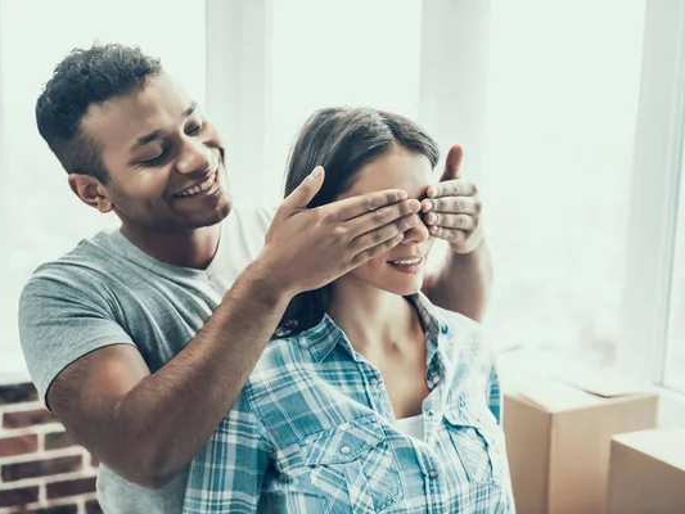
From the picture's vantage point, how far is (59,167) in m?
2.18

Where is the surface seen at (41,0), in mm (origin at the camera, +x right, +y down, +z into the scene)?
(-883, -753, 2102)

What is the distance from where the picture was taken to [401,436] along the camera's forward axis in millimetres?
1126

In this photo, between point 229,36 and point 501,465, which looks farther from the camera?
point 229,36

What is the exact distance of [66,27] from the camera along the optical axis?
2.14 m

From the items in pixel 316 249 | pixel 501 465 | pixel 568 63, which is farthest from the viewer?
pixel 568 63

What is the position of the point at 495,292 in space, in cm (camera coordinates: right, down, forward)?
(54, 13, 252)

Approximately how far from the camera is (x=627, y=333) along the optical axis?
1.98 metres

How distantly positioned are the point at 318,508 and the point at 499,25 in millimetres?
1867

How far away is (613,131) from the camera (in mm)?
2032

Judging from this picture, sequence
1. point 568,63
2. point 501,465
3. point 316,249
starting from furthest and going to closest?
point 568,63
point 501,465
point 316,249

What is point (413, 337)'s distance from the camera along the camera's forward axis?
1.31 metres

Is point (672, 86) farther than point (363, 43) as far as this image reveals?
No

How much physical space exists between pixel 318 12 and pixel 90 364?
5.31 feet

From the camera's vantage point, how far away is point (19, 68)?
6.89 feet

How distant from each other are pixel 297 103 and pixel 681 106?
120cm

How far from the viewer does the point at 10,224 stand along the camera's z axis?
7.05ft

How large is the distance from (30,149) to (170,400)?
1364 mm

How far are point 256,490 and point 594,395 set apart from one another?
96 centimetres

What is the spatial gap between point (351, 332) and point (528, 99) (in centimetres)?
143

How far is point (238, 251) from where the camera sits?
1586 mm

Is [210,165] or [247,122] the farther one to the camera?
[247,122]

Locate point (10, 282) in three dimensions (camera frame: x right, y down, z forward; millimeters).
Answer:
(-1008, 76, 2176)
